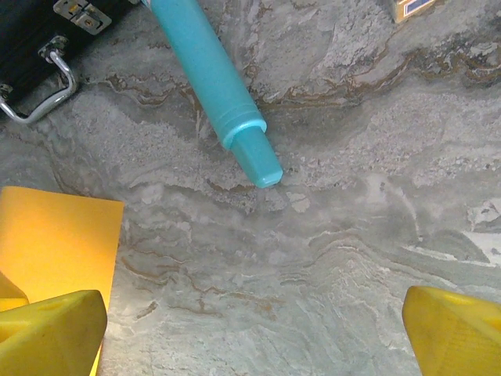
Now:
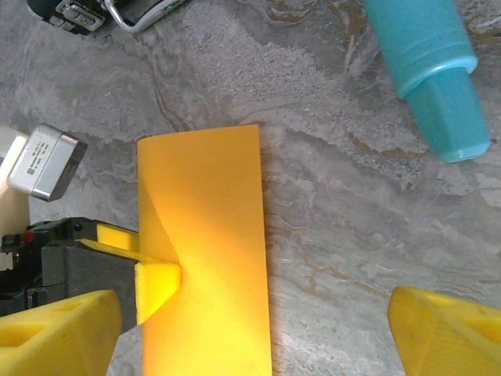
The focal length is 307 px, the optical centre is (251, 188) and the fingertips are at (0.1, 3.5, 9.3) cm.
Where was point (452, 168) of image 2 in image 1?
[273, 192]
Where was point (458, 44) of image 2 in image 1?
[249, 112]
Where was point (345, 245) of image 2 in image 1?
[219, 266]
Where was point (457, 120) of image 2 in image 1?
[259, 159]
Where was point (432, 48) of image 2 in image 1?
[234, 116]
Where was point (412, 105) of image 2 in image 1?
[234, 154]
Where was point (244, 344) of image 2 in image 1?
out of view
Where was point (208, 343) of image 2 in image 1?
out of view
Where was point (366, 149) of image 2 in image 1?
[220, 189]
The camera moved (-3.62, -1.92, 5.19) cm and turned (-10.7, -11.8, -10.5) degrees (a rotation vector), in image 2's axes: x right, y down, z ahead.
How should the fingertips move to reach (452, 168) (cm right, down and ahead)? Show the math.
Match in image 1: (273, 192)
Lens distortion: small
With the camera's turn undone = (273, 192) rotated by (10.7, 11.8, 10.5) degrees = (343, 144)
Disparity in x = 343 − 452 = -109 px
Pixels from centre = 343 − 251 = 92 px
Depth = (focal length × move right − pixels from centre × move ahead) ÷ disparity = (307 × (-3.62) − 92 × 5.19) ÷ (-109) = (-1111.34 − 477.48) ÷ (-109) = -1588.82 ÷ (-109) = 14.6 cm
Right of the camera ≈ 9.7 cm
Down from the camera ≈ -0.9 cm
Offset = (right, down, depth) − fingertips = (9.7, -0.9, 14.6) − (0.1, 3.5, 9.3) = (9.6, -4.4, 5.3) cm
Between the fingers? no
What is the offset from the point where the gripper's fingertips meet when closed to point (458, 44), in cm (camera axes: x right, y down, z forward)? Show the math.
Match in image 1: (249, 112)
Lens distortion: small
With the camera's turn undone = (249, 112) rotated by (10.7, 11.8, 10.5) degrees = (336, 52)
Disparity in x = 336 − 458 = -122 px
Pixels from centre = 336 − 251 = 85 px
Depth = (focal length × move right − pixels from centre × move ahead) ÷ disparity = (307 × (-3.62) − 85 × 5.19) ÷ (-122) = (-1111.34 − 441.15) ÷ (-122) = -1552.49 ÷ (-122) = 12.7 cm
Right of the camera = (x − centre x) × depth ÷ focal length = (458 − 251) × 12.7 ÷ 307 = 8.6 cm
Down from the camera = (y − centre y) × depth ÷ focal length = (44 − 188) × 12.7 ÷ 307 = -6.0 cm
Offset = (right, down, depth) − fingertips = (8.6, -6.0, 12.7) − (0.1, 3.5, 9.3) = (8.5, -9.5, 3.4) cm
Between the fingers? no
